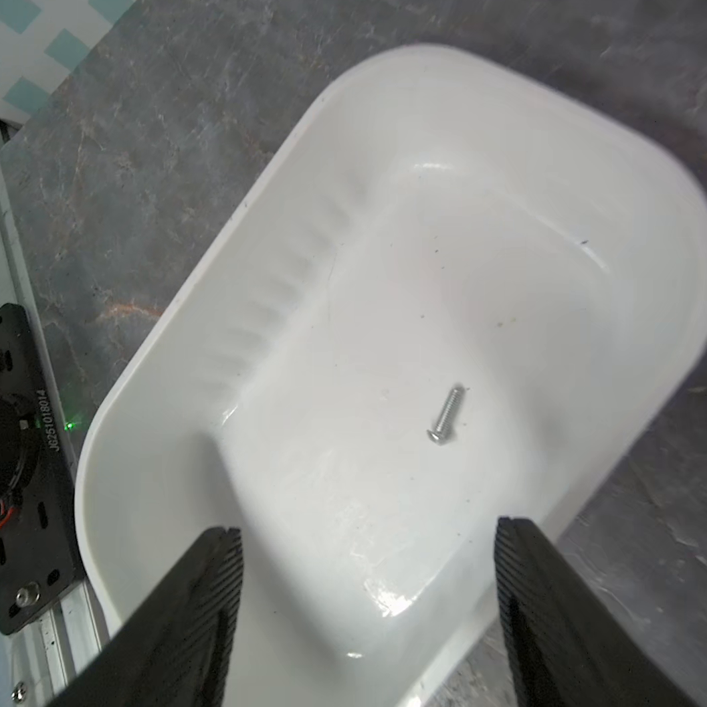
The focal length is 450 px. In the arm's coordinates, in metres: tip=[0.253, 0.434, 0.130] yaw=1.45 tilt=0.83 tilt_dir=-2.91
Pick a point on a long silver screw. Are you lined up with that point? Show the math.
Long silver screw: pixel (441, 432)
Where the gripper would land if lowered straight down: (459, 505)
Offset right in the picture ≈ -0.006 m
Offset up in the picture ≈ 0.028 m
Picture right, in the arm's axes = (cos(yaw), sin(yaw)) = (cos(1.45), sin(1.45)) = (0.121, 0.993)
Picture up, in the arm's axes = (-sin(yaw), cos(yaw)) = (-0.993, 0.121)
Move = offset right × picture right + offset up × picture up = -0.006 × (0.121, 0.993) + 0.028 × (-0.993, 0.121) = (-0.029, -0.003) m
New position = tip + move = (0.253, 0.434) + (-0.029, -0.003) = (0.224, 0.431) m
Length of the move = √((-0.029)² + (-0.003)²) = 0.029 m
Lined up (within 0.02 m)? 0.029 ≥ 0.02, so no
